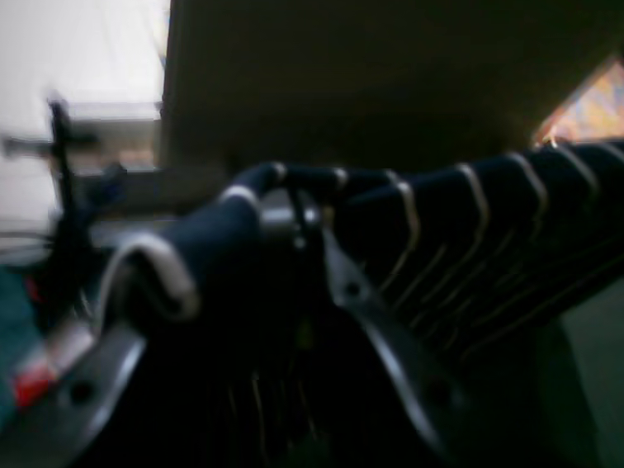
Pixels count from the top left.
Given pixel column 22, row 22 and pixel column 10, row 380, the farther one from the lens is pixel column 22, row 22.
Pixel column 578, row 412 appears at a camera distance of 58cm.
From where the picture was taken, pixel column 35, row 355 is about 42cm away.
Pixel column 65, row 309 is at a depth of 46cm.
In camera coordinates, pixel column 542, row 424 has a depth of 55cm.
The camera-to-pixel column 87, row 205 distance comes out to 46cm.
